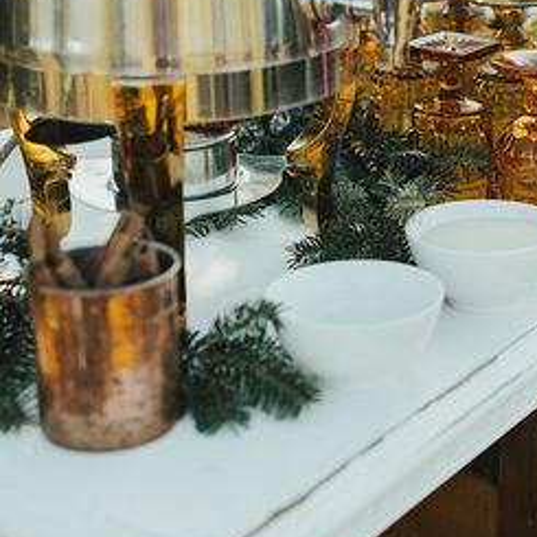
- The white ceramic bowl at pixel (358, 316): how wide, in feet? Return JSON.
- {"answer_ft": 0.3}
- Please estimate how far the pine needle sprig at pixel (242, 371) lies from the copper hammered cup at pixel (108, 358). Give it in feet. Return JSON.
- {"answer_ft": 0.3}
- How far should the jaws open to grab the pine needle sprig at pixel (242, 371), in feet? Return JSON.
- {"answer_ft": 0.2}
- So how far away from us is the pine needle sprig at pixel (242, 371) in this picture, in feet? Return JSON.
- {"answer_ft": 4.2}
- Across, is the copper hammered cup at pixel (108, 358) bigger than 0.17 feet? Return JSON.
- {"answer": true}
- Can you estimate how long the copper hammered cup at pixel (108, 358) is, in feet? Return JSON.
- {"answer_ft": 0.4}
